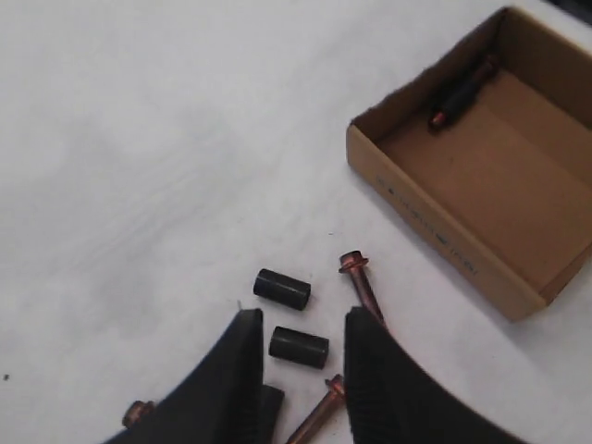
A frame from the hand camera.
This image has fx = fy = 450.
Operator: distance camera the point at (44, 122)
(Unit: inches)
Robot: ~13.2 in.
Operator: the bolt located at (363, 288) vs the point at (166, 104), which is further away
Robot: The point at (166, 104).
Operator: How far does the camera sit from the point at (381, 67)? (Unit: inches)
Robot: ~12.9 in.
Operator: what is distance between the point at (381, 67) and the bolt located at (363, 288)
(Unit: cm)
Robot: ~16.1 cm.
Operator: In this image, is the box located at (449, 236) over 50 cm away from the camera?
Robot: Nope.
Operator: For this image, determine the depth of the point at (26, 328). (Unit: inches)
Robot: ~11.2 in.
